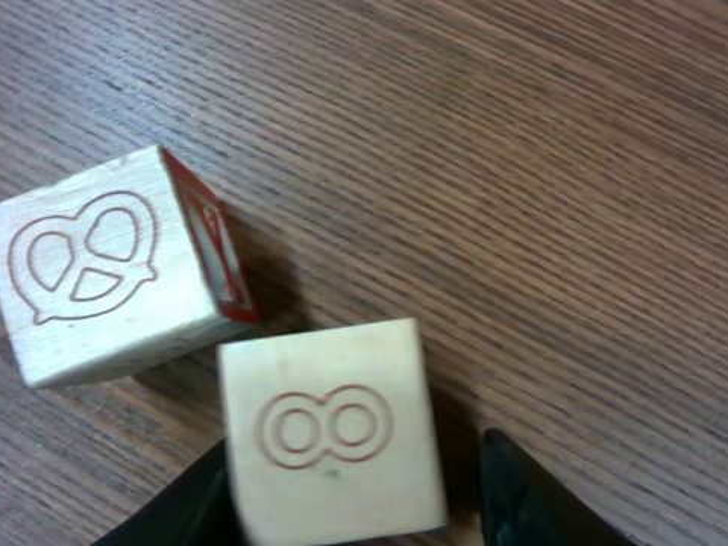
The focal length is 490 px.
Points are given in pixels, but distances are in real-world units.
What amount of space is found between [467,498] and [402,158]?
71 millimetres

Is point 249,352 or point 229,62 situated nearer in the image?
point 249,352

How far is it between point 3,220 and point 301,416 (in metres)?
0.05

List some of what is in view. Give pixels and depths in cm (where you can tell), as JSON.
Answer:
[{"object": "pretzel cube", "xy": [108, 266], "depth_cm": 7.4}, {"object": "double-ring cube", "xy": [329, 429]}]

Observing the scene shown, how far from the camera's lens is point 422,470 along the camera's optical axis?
2.73 inches

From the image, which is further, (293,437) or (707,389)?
(707,389)

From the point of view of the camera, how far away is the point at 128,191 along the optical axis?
0.07 meters

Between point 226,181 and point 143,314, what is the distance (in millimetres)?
43

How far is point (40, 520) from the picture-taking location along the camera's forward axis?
0.10 metres

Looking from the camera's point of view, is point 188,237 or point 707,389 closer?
point 188,237

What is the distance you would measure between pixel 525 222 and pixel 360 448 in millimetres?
61

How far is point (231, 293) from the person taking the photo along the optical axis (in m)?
0.09

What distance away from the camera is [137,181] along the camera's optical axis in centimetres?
7.5

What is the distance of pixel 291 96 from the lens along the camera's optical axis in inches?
4.29

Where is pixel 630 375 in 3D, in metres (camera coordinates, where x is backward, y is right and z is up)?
(-0.100, 0.055, -0.021)

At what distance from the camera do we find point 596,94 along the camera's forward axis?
0.11 meters

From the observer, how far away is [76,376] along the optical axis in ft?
0.25

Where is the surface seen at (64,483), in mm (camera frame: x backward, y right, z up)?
(-100, -61, -43)
